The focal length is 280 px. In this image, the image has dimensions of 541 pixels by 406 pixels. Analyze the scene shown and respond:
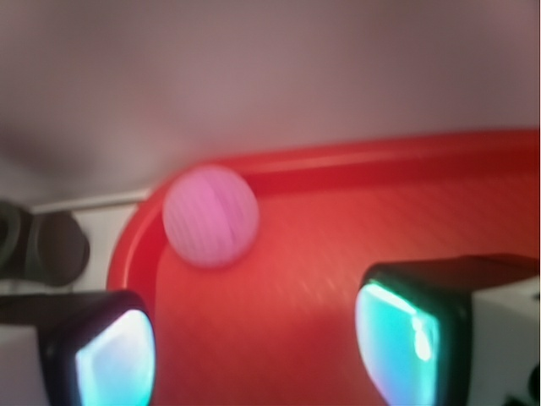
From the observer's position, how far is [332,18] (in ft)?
0.328

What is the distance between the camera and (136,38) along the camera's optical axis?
0.344 feet

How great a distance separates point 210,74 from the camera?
120mm

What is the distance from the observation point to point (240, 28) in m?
0.103

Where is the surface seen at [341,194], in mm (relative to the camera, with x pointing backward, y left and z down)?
(-158, -48, -7)

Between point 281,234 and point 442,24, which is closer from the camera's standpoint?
point 442,24

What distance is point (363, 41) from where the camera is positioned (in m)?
0.108

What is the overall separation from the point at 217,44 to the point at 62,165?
128 mm

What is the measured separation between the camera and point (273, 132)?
150 mm

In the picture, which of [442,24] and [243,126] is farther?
[243,126]

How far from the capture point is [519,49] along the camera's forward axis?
10.5 centimetres

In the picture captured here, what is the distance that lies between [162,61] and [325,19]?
2.64 inches

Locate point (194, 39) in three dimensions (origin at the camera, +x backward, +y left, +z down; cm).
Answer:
(-10.6, 2.4, -6.6)

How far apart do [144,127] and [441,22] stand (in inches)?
5.59

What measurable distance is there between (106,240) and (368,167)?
162 mm

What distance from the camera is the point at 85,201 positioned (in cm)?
18.5

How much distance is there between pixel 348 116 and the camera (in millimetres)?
141

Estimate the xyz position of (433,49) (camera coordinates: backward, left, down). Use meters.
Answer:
(-0.110, -0.074, -0.066)

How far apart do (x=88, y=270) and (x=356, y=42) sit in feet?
0.606

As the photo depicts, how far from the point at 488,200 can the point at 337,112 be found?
0.099m

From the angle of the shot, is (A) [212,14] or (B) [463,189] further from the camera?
(B) [463,189]
